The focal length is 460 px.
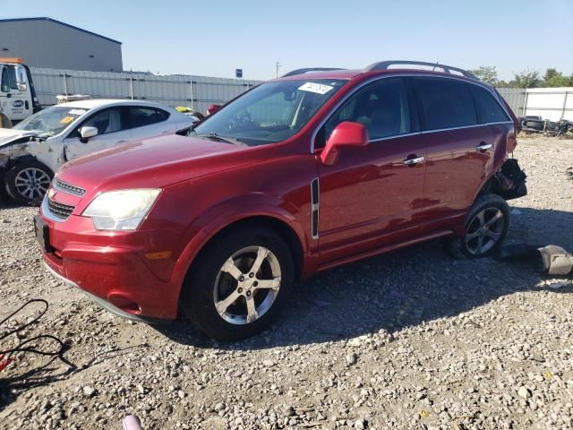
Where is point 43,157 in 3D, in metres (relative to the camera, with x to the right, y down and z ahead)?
(-3.70, -0.88, 6.99)

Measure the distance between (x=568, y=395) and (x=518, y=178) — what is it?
298cm

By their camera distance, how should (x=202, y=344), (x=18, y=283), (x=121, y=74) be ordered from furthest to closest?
1. (x=121, y=74)
2. (x=18, y=283)
3. (x=202, y=344)

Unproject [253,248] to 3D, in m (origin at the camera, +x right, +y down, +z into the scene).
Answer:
(-0.22, 0.22, 3.07)

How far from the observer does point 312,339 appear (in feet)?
10.7

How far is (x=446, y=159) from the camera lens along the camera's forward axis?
13.8ft

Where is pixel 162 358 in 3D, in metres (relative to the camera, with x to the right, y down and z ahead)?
(-0.80, 0.93, 2.96)

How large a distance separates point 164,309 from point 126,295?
0.80 feet

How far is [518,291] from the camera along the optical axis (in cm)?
413

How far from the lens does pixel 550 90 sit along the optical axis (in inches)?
950

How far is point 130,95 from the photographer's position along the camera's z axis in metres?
20.1

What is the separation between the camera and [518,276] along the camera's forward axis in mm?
4457

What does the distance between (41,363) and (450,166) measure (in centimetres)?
363

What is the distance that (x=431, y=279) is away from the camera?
4.29 m

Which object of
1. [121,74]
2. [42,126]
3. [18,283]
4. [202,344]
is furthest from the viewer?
[121,74]

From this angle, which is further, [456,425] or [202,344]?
[202,344]

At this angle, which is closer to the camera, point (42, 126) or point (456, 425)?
point (456, 425)

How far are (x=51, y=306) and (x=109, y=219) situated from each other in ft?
4.61

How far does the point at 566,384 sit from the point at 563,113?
977 inches

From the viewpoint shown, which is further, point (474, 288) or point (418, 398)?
point (474, 288)

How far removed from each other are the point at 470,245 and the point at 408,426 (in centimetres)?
285

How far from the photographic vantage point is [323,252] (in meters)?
3.49

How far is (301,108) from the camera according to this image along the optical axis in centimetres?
365
